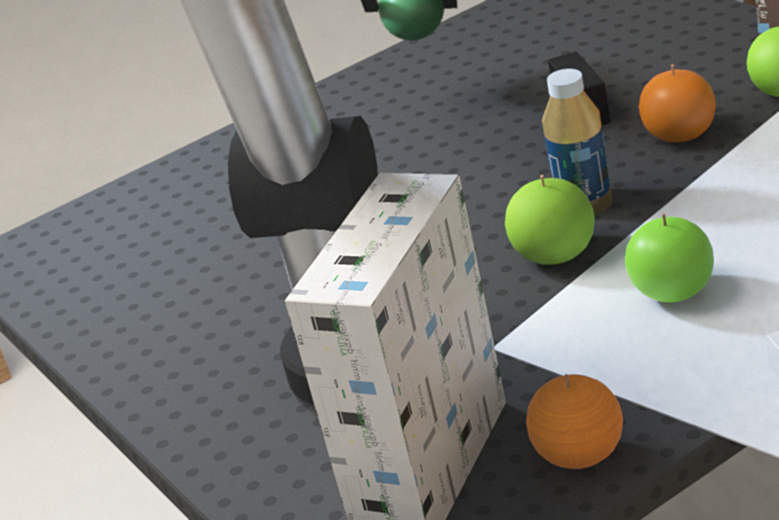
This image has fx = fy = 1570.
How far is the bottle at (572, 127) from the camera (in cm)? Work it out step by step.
True size ≈ 10.8 cm
Edges: (563, 70), (582, 190)
Size in the image = √((582 − 563)² + (190 − 70)²) = 121 px
Distance from the camera = focal length × true size / size in the image = 1570 × 10.8 / 121 = 140.1 cm
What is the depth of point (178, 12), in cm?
372.0
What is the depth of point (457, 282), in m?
1.101
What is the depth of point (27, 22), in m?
3.869
